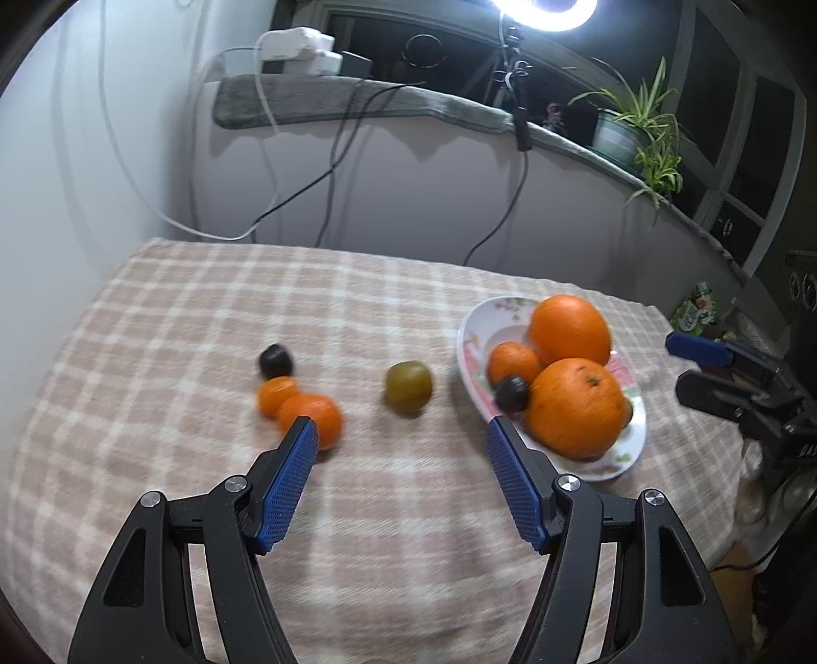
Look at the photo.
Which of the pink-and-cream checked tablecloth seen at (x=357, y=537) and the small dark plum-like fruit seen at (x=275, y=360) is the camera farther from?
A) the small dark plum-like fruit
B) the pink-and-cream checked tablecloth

A

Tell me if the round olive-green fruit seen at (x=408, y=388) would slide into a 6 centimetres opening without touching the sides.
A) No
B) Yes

B

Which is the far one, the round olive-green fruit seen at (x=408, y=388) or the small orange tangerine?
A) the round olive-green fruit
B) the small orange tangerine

A

